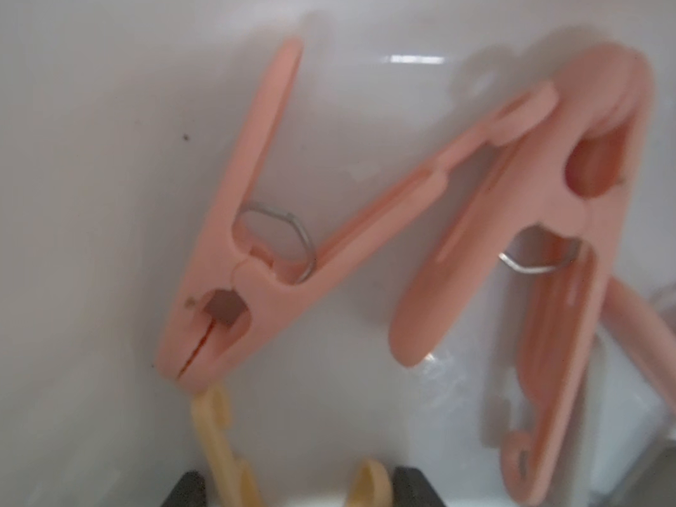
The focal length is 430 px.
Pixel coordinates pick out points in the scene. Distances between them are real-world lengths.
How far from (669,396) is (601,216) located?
0.139 ft

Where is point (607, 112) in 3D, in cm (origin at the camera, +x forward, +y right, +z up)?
(6.8, 4.0, 2.0)

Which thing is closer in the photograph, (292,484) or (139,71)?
(139,71)

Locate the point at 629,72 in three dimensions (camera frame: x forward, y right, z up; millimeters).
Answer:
(67, 43, 25)

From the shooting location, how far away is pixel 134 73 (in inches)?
2.79

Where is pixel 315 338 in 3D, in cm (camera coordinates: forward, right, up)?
(8.8, -0.5, -1.6)

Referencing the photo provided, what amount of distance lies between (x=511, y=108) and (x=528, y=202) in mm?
15

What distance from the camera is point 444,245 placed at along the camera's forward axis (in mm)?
78

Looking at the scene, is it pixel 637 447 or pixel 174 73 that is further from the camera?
pixel 637 447

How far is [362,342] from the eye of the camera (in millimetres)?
90

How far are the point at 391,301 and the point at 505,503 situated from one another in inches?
2.22

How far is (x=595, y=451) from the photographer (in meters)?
0.102

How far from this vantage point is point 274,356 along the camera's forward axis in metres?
0.088

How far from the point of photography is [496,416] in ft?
0.323

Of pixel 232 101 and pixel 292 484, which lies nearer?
pixel 232 101

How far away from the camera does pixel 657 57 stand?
78mm

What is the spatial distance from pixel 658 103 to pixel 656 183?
0.044 feet

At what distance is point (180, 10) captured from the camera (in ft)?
0.225

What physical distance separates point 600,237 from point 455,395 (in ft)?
0.138

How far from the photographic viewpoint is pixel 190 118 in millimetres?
73

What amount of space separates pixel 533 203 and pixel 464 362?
1.48 inches
